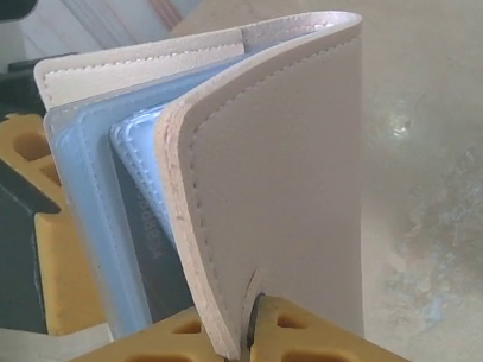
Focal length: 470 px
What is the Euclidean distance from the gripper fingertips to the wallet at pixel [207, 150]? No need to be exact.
4 cm
